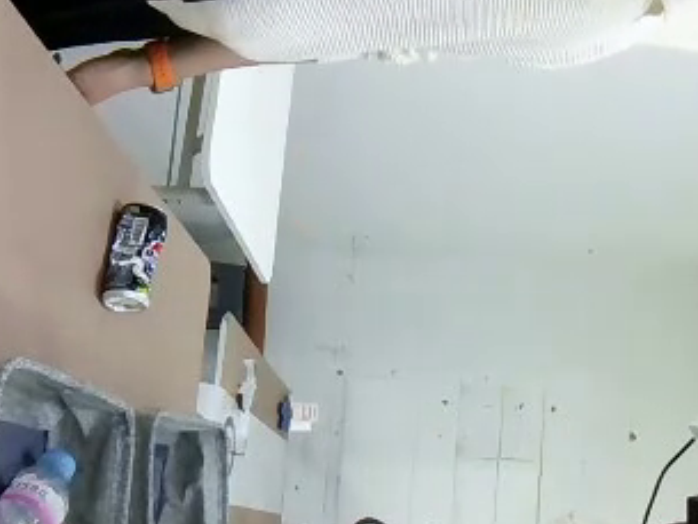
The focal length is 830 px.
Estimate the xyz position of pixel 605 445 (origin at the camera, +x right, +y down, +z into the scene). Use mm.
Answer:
(1191, 824, 3655)

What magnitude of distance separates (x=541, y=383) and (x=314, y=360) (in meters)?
1.07

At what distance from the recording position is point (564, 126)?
2.98 metres

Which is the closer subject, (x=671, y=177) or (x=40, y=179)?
(x=40, y=179)

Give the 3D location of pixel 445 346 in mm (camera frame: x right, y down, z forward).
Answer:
(451, 392, 3864)

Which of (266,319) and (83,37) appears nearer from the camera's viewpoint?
(83,37)

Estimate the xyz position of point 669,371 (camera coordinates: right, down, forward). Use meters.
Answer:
(1.528, 0.492, 3.738)

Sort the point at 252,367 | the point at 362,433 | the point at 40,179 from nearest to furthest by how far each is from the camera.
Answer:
the point at 40,179
the point at 252,367
the point at 362,433

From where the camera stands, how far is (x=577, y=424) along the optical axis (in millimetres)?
3696

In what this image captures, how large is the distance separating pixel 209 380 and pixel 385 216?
1973 mm

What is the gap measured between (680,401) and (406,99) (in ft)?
6.49

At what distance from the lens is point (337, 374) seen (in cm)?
386.0

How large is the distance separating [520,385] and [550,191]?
94.5cm

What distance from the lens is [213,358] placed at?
1994 mm

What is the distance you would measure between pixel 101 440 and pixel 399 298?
10.711 feet

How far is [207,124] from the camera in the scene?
4.419 ft

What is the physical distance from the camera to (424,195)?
3.60 m

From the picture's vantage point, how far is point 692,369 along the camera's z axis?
372.6 centimetres

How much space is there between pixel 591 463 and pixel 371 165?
1.67 metres

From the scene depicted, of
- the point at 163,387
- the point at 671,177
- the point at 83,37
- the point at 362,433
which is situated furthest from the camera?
the point at 362,433

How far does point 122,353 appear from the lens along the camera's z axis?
2.958 ft

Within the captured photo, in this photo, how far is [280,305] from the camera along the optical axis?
399.2cm
